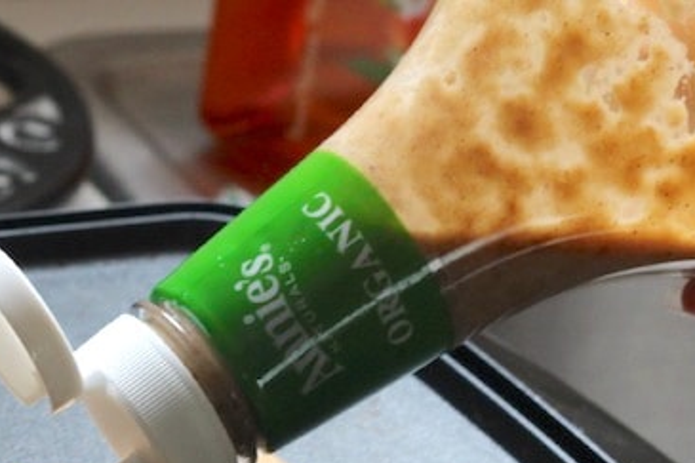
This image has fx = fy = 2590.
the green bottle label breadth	43 millimetres
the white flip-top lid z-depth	463 millimetres
